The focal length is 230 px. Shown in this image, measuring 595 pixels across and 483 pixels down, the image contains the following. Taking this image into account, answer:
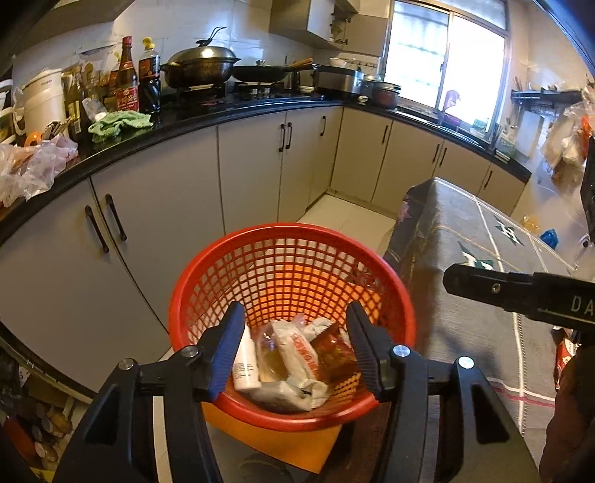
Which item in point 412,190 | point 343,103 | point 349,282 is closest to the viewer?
point 349,282

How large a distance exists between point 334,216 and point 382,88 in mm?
1126

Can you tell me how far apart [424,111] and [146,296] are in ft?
7.390

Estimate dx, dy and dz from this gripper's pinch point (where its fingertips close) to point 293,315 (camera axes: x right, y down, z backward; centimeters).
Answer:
(-0.4, 6.1, -18.1)

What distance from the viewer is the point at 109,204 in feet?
1.204

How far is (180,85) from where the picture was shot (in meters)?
0.634

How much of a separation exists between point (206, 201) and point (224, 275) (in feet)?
1.695

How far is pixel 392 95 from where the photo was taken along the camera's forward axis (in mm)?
1397

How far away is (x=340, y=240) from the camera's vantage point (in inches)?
9.77

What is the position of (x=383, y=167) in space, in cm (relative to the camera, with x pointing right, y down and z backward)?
(61.9, -56.3, -146.8)

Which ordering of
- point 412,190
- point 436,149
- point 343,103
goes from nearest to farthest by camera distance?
point 412,190 < point 436,149 < point 343,103

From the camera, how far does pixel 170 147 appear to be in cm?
46.8

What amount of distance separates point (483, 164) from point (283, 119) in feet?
4.297

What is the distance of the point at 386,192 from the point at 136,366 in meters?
1.729

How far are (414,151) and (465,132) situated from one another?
0.701 metres

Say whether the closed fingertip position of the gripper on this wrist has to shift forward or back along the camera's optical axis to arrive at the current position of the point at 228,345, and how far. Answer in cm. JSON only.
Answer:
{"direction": "back", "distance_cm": 4.2}

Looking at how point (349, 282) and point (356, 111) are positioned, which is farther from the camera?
point (356, 111)

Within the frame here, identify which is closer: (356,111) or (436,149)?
(436,149)

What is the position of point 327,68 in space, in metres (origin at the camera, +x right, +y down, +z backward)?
(0.220, -1.242, -1.217)

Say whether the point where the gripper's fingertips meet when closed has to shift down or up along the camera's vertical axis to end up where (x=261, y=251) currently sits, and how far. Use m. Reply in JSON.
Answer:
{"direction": "up", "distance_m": 0.030}

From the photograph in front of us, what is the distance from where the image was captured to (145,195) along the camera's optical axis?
0.465 m

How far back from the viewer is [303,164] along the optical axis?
119.9cm

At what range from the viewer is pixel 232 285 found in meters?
0.263

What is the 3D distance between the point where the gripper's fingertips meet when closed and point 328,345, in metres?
0.134

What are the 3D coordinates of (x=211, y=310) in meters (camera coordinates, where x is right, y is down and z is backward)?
(-0.091, 0.068, -0.228)

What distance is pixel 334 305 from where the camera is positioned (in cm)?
27.8
